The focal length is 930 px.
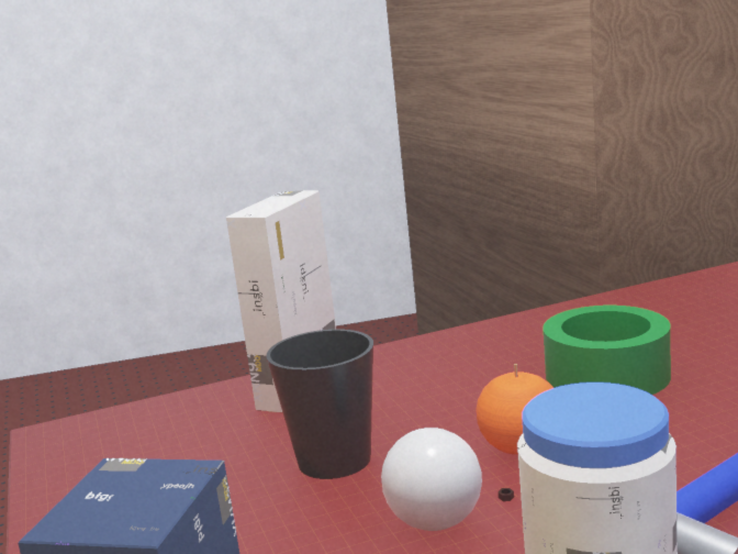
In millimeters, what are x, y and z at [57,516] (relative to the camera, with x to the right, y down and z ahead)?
(-148, 114, 443)

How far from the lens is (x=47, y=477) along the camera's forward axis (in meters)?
0.754

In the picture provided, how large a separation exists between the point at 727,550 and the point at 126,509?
1.085 ft

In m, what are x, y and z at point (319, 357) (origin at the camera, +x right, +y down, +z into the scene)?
(-0.040, 0.064, 0.741)

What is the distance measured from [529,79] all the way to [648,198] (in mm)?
287

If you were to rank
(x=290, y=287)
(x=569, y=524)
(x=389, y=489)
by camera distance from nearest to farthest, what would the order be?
(x=569, y=524)
(x=389, y=489)
(x=290, y=287)

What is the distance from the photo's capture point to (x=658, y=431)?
46.4 cm

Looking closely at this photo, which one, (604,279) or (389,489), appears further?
(604,279)

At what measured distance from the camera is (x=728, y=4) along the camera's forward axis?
1455 millimetres

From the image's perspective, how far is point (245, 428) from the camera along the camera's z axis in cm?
80.4

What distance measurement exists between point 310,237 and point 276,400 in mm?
149

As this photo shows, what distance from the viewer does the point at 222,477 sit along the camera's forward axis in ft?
1.568

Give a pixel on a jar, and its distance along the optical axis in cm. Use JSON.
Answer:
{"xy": [597, 472], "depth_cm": 46.0}

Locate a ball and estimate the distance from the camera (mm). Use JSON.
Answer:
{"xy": [432, 479], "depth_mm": 586}

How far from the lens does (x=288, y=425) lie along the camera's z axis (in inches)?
27.66

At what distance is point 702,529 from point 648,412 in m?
0.111

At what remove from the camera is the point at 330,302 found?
87.9 cm

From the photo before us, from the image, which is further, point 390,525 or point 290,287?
point 290,287

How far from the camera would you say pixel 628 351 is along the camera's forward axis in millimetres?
762

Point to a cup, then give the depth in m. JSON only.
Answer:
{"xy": [326, 399], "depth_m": 0.673}
